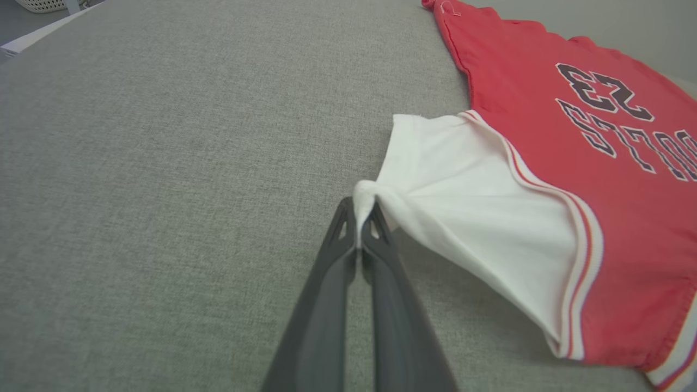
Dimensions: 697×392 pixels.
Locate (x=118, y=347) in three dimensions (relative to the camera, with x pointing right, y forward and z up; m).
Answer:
(-0.093, 0.103, -0.066)

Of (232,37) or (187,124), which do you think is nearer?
(187,124)

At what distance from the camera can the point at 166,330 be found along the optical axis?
0.108 m

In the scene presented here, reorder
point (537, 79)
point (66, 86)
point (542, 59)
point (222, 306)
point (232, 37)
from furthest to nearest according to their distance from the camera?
point (542, 59)
point (537, 79)
point (232, 37)
point (66, 86)
point (222, 306)

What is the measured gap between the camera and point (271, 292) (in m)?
0.120

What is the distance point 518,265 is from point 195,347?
0.144 metres

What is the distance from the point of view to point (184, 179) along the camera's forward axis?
0.141 meters

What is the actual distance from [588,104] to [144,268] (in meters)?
0.354

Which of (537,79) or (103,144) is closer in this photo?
(103,144)

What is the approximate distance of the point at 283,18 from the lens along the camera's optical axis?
0.832 feet

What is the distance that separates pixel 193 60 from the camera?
198mm

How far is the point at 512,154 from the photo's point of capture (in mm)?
160

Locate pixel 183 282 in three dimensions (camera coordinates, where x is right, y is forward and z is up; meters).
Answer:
(-0.074, 0.117, -0.043)

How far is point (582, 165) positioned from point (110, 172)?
29.2cm

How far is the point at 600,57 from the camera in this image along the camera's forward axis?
0.334 metres

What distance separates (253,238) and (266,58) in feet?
0.496

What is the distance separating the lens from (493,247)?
120 millimetres

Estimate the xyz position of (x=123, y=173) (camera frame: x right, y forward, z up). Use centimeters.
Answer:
(-12.0, 13.8, 0.7)

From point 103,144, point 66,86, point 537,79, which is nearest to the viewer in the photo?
point 103,144

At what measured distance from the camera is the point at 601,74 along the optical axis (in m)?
0.288

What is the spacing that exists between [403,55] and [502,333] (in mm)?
222

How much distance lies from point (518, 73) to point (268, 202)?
10.09 inches
